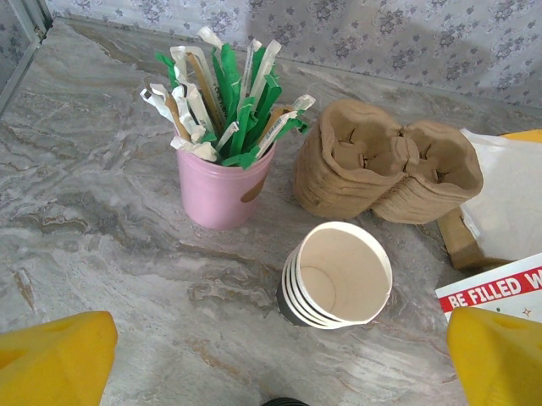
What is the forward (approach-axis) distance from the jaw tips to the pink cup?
about 0.26m
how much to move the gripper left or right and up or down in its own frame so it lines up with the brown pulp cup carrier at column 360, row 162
right: 0.10m / down: 0.06m
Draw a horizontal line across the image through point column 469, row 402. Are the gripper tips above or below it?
above
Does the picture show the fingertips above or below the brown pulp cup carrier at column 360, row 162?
below
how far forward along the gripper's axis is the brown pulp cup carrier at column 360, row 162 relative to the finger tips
about 0.33m
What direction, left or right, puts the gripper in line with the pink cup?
left
